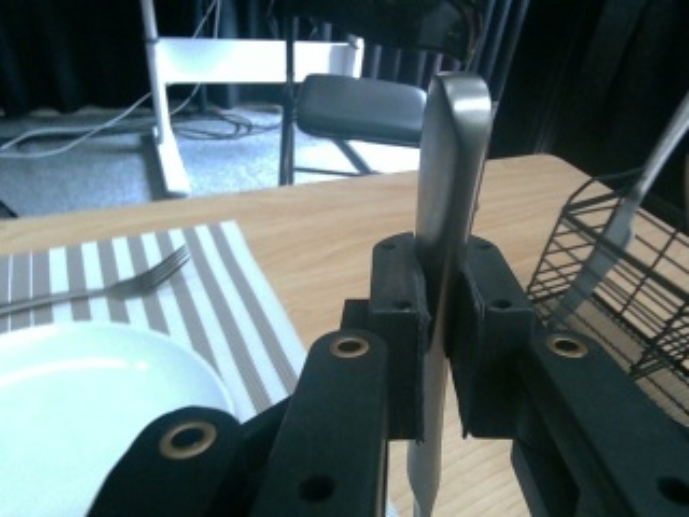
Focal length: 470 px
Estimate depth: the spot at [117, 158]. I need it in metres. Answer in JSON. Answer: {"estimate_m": 1.778}
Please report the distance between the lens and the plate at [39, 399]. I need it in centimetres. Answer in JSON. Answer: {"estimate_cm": 29.0}
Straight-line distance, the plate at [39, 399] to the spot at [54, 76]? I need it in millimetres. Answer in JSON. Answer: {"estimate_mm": 1932}
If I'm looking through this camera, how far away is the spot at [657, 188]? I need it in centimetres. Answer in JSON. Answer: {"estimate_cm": 133.1}
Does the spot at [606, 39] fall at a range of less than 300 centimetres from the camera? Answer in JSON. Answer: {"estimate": true}
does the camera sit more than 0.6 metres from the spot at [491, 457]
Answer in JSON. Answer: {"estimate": false}
